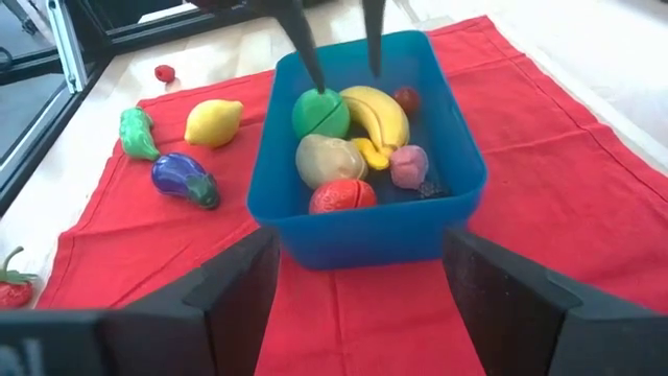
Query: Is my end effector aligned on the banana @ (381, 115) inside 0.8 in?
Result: No
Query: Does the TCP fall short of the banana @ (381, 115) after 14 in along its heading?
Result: No
